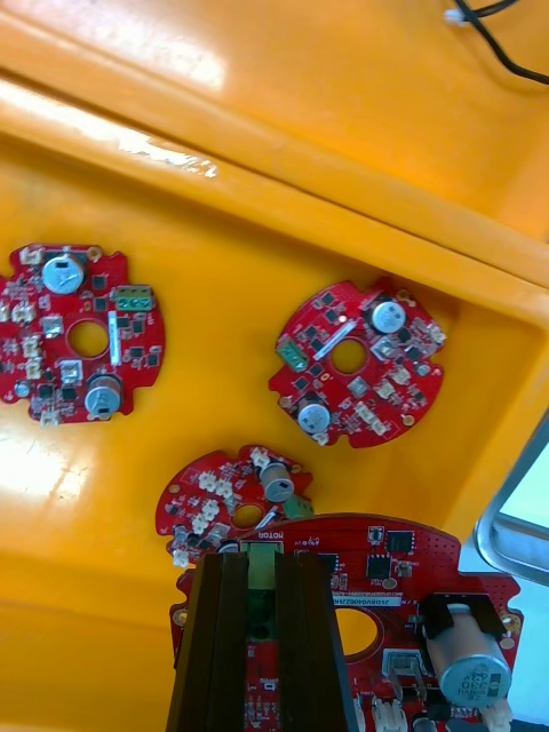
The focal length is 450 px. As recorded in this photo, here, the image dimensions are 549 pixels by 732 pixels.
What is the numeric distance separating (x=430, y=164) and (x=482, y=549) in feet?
0.74

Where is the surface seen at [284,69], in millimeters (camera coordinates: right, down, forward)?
(9, -128, 199)

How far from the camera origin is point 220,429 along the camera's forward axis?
0.837ft

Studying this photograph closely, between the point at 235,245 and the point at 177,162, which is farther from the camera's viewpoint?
the point at 235,245

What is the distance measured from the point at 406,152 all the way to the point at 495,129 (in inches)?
1.79

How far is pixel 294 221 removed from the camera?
0.522 ft

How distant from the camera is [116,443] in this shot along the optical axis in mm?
252

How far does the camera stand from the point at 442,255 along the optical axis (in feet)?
0.55

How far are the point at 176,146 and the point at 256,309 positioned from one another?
0.10 metres

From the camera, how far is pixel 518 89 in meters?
0.21

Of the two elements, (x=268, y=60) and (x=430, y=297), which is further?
(x=430, y=297)

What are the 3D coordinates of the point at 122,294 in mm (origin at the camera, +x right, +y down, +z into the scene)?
(-68, -29, 217)

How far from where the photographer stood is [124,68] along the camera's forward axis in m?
0.14

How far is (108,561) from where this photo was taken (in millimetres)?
278

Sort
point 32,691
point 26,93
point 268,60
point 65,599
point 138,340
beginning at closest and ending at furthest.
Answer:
point 26,93
point 268,60
point 138,340
point 32,691
point 65,599

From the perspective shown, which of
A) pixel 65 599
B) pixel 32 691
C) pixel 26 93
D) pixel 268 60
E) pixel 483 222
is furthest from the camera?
pixel 65 599

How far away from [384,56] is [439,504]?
212 millimetres

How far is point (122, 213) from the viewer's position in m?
0.21

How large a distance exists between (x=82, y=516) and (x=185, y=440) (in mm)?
80

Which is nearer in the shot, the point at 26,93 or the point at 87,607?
the point at 26,93

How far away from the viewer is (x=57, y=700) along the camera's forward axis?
25.5 centimetres

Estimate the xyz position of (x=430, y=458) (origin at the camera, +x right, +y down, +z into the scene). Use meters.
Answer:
(0.089, 0.055, 0.239)

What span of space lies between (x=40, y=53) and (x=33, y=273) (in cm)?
9.6
